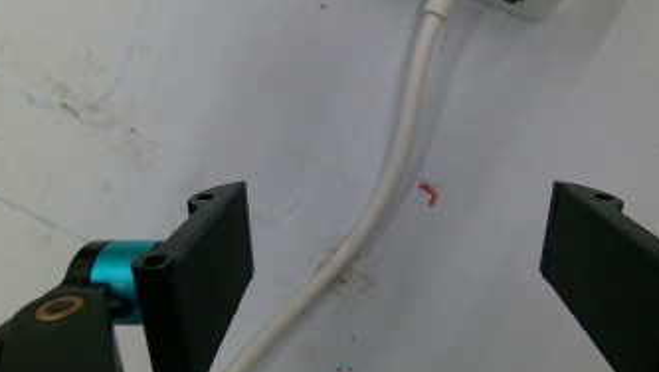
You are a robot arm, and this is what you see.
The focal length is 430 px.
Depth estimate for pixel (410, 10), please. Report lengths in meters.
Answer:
0.182
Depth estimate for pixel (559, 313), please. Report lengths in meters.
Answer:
0.177
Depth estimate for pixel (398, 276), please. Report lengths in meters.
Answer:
0.188
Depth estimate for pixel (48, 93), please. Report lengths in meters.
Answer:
0.211
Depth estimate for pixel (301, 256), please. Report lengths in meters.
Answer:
0.194
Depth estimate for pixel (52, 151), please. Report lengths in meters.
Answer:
0.212
